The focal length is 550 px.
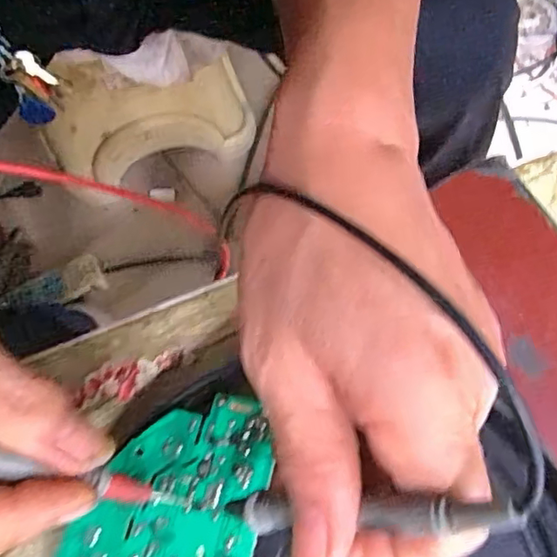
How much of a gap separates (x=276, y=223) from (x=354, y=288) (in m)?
0.032

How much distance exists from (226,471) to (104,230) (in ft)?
2.189

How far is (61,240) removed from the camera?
84.5 cm

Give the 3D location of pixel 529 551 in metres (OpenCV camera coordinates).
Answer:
(0.106, 0.112, 0.230)

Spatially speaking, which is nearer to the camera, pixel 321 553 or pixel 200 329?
pixel 321 553

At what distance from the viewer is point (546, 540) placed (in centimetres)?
22.7

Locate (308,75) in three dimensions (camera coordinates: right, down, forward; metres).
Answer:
(0.011, -0.067, 0.176)

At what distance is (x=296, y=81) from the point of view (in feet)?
0.584

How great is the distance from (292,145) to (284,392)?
0.074 meters

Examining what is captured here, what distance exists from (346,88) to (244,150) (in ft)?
2.275

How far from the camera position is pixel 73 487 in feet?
0.676

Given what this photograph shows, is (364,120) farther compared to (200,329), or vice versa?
(200,329)

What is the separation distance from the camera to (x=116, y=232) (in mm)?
855

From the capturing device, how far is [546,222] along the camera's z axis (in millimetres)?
283

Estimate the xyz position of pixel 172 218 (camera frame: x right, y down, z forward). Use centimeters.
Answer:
(-15.5, -9.7, 86.0)

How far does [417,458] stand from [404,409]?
0.013 meters

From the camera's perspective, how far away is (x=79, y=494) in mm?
207

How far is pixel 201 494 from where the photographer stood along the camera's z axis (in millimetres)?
243

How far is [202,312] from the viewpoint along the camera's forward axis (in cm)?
30.3

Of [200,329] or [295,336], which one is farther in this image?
[200,329]

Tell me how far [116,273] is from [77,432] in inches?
26.06
